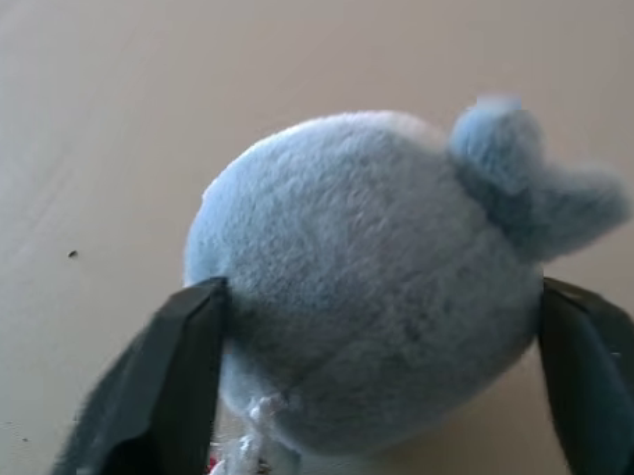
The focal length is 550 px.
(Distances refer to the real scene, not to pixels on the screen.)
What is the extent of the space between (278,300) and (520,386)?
7.8cm

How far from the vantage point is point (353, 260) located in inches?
4.13

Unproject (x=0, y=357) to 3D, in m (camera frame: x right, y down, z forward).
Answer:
(-0.108, 0.041, 0.188)

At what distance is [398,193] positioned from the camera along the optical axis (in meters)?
0.105

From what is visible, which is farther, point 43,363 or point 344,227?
point 43,363

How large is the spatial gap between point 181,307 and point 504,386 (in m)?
0.094

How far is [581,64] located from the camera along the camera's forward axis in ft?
0.709

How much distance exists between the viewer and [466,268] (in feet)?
0.338

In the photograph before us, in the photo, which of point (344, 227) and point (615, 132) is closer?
point (344, 227)

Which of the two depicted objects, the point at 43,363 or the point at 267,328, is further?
the point at 43,363

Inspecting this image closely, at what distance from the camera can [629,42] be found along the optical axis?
0.218m

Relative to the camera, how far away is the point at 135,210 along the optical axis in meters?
0.218

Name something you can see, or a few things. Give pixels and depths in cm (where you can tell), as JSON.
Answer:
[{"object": "grey-blue fluffy ball", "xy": [370, 281], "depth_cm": 10.4}, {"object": "white cord", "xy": [239, 460]}]

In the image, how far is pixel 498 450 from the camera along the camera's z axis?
13.7 cm

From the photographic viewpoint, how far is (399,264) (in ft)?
0.337

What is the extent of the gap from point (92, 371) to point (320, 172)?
0.113m

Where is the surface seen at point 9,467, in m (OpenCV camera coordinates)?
(-0.092, 0.069, 0.162)
